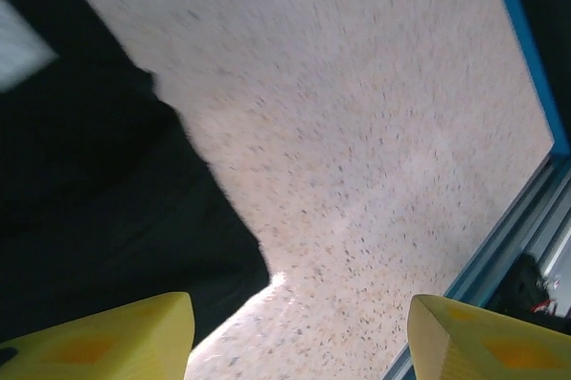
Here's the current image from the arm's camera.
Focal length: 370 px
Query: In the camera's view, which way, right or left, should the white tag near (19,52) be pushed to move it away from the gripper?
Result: left
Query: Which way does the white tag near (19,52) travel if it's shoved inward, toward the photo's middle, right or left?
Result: right
